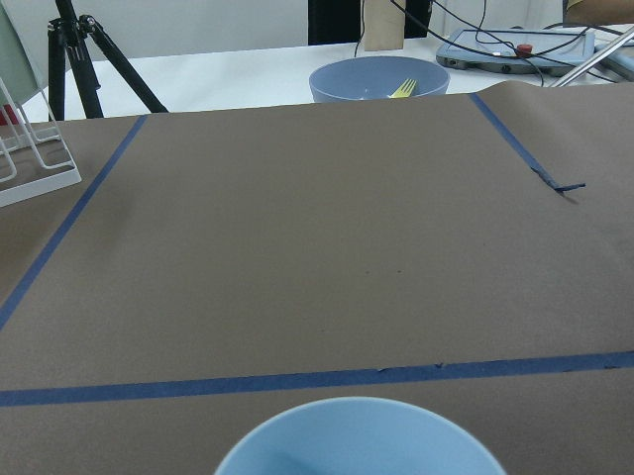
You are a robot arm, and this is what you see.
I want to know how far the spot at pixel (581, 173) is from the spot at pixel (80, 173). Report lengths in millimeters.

The spot at pixel (581, 173) and the spot at pixel (80, 173) sit about 460 mm from each other.

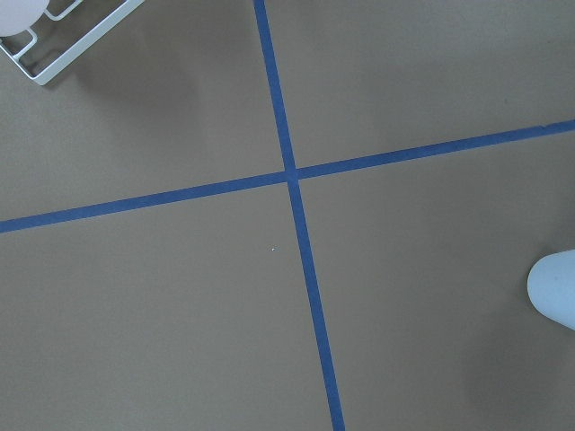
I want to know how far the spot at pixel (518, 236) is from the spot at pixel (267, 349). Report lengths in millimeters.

The spot at pixel (518, 236) and the spot at pixel (267, 349) sit about 245 mm from each other.

